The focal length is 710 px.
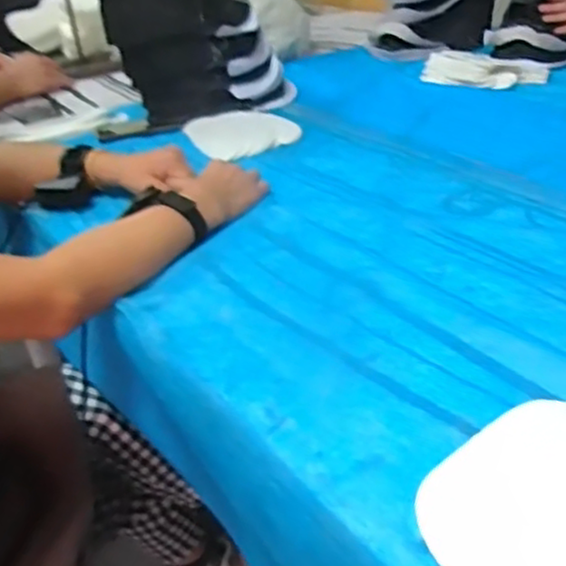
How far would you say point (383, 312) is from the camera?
2.097 feet

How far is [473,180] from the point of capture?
0.896m

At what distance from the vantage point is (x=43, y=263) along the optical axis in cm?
65.5

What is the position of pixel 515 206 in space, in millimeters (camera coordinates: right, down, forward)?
(273, -90, 811)

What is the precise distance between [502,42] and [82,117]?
0.809 metres

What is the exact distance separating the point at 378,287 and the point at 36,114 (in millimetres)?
961

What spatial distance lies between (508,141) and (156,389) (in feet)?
2.055

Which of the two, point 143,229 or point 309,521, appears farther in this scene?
point 143,229

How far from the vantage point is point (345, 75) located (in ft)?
4.554

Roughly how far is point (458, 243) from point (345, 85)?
67.5 cm

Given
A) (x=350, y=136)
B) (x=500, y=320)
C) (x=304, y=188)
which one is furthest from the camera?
(x=350, y=136)

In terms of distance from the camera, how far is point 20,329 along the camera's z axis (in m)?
0.668

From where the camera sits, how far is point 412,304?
646mm

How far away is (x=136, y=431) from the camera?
874mm

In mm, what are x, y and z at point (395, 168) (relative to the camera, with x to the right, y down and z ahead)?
(154, -156, 951)

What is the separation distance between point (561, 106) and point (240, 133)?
513 millimetres

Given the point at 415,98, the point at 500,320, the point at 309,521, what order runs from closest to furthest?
the point at 309,521, the point at 500,320, the point at 415,98

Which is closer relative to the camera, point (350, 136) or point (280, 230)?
point (280, 230)

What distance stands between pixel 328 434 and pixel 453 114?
0.757 metres

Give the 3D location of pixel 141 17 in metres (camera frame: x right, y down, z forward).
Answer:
(-0.218, -0.413, 1.115)

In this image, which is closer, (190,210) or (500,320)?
(500,320)

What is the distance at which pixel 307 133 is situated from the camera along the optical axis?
1112 mm

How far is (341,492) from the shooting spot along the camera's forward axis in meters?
0.458
